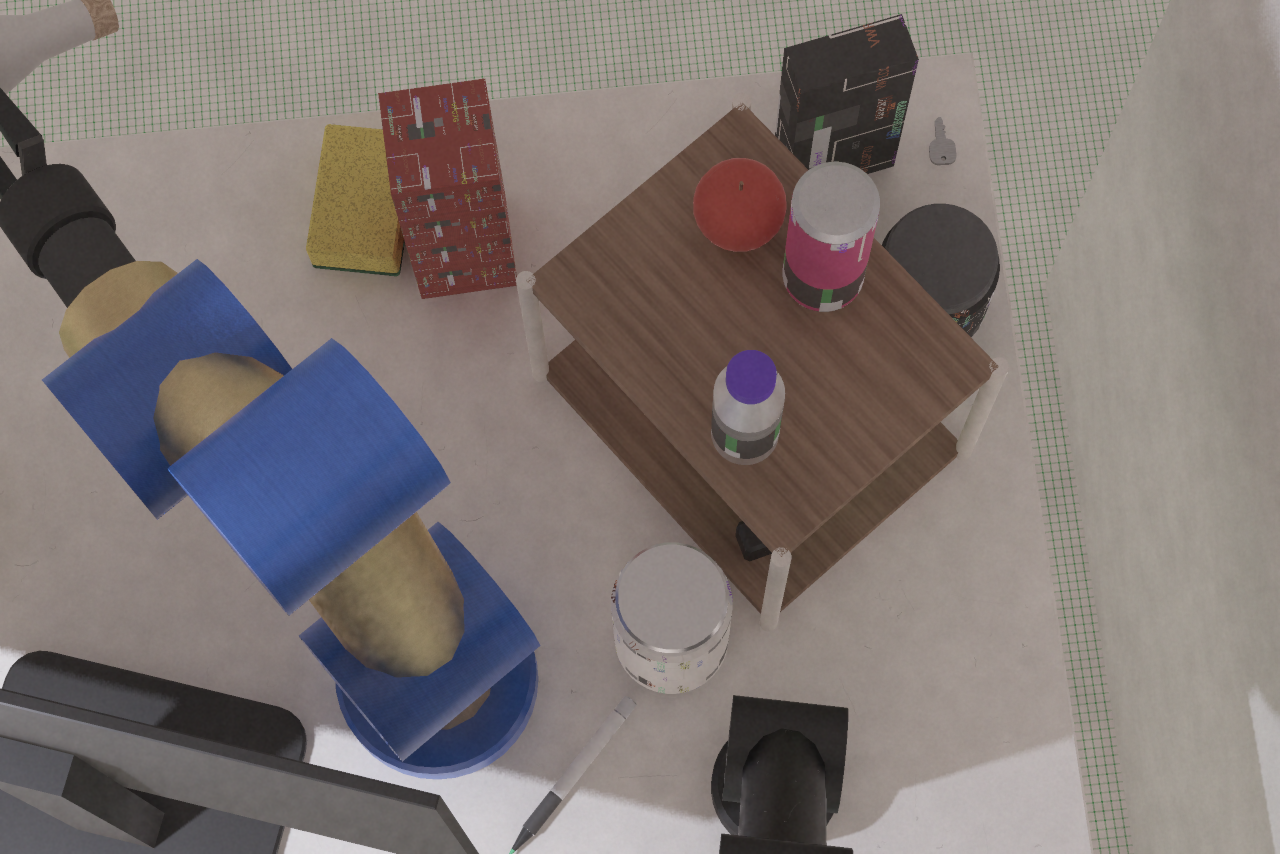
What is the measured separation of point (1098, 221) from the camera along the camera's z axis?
2169mm

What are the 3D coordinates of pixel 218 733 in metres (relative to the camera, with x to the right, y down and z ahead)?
(-0.295, 0.214, 1.717)

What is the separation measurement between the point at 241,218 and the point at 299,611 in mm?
305

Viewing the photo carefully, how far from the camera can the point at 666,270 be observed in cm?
160.1

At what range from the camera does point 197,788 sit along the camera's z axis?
147.4 cm

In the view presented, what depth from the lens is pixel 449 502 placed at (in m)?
1.771

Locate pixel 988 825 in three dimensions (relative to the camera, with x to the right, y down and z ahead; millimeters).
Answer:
(242, 277, 1703)

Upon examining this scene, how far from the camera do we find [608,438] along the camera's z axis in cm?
177.0

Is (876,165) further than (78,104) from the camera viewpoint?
No

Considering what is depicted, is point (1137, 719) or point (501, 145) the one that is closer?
point (501, 145)

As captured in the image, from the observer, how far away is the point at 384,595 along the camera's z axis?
1435mm

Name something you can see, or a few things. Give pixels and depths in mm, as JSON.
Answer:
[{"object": "can", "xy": [830, 235], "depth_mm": 1464}, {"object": "sponge", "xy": [354, 205], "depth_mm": 1797}]

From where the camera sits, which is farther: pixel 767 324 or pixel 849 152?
pixel 849 152

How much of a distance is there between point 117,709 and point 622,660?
0.357m

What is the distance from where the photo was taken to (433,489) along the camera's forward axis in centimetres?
136.3

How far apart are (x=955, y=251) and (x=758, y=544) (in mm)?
247

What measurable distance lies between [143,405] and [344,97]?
1.153m

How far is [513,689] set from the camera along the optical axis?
66.84 inches
